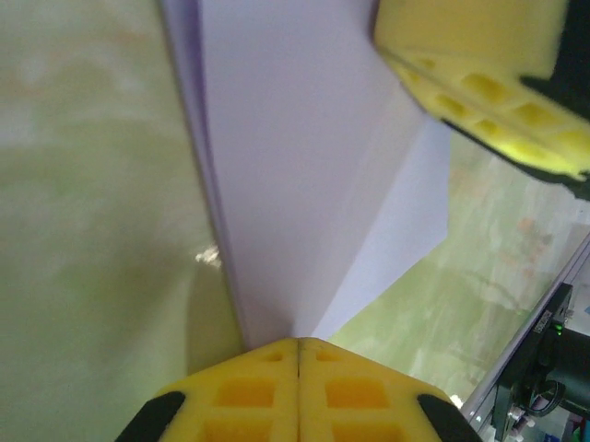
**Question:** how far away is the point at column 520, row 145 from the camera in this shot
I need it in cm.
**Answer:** 9.4

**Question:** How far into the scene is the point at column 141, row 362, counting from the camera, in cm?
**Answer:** 6.5

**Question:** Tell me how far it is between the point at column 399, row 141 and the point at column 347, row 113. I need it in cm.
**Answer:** 2.7

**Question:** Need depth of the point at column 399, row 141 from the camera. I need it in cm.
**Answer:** 10.7

